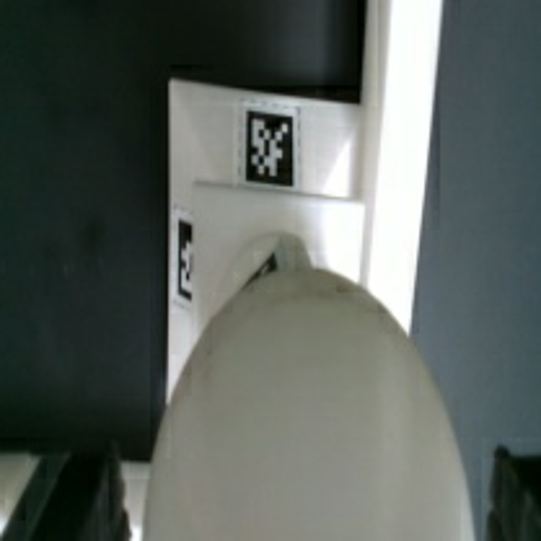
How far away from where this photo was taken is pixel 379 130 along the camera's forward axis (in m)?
0.160

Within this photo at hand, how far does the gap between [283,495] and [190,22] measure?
0.142 metres

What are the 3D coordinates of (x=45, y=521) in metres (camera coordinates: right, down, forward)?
(-0.037, 0.023, 0.069)

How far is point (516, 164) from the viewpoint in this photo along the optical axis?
199 mm

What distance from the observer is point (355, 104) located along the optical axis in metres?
0.187

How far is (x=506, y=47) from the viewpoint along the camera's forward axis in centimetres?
19.0

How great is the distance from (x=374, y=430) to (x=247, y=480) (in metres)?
0.021

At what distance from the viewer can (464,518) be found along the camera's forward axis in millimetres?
68

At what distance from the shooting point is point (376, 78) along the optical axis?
165 millimetres

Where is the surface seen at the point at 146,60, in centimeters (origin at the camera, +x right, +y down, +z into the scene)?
(-5.3, -5.1, 17.6)

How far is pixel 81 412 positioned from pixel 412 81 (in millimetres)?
170

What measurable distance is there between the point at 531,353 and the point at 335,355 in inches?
7.81

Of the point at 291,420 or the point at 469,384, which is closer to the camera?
the point at 291,420

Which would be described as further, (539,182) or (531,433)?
(531,433)

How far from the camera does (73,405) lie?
19.7 centimetres

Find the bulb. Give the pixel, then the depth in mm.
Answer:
(296, 423), 64 mm

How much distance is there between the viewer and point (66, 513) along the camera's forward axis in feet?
0.229
